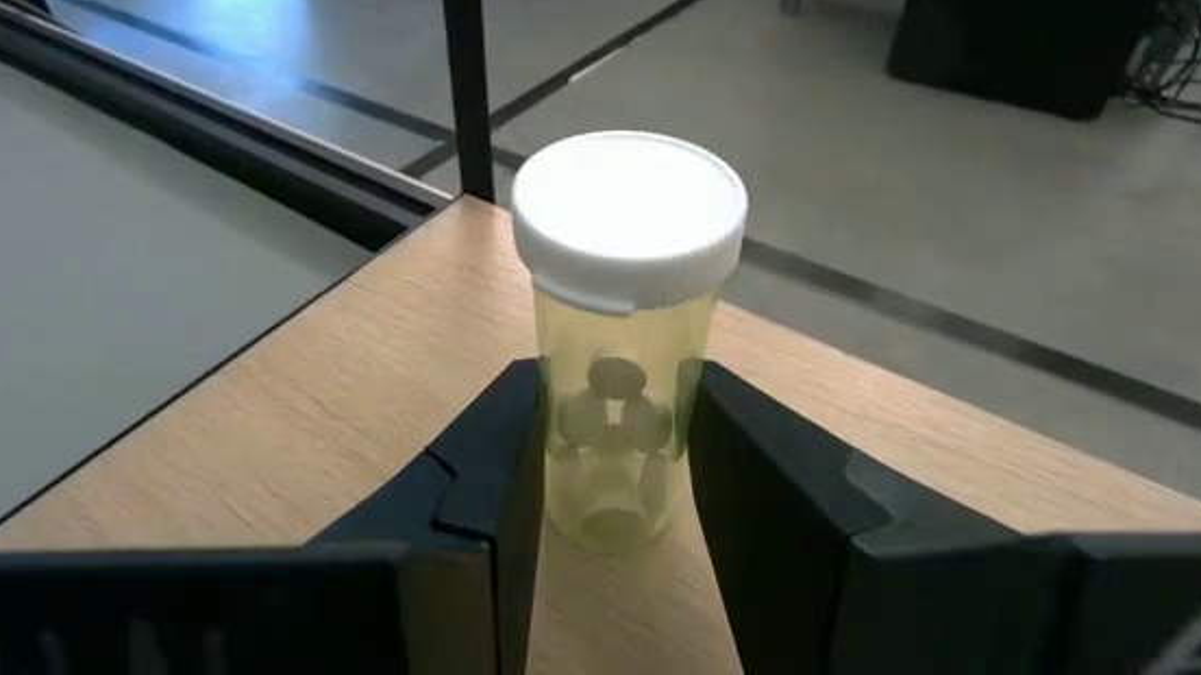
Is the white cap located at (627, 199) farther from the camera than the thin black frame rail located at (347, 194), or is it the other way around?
The thin black frame rail
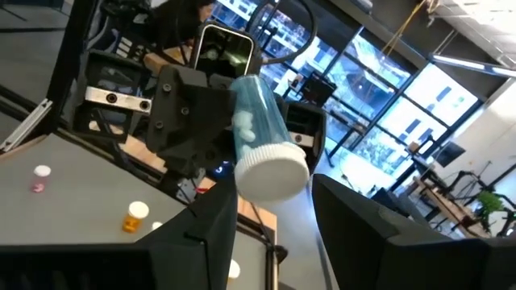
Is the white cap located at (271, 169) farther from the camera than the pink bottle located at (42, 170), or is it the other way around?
The pink bottle
